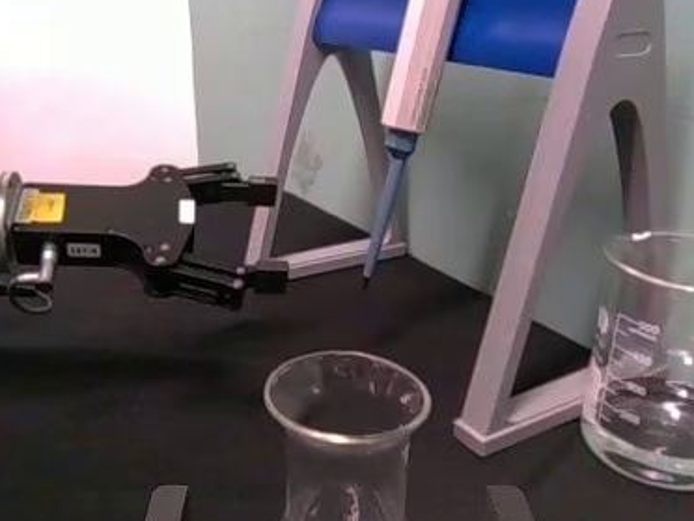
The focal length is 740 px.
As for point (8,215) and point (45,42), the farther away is point (45,42).
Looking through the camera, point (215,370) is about 0.496 m away.
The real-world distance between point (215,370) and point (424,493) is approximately 0.177 m.
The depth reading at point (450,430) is 0.441 m.
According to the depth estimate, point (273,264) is 0.395 m from the camera.
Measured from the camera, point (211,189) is 0.440 m away.
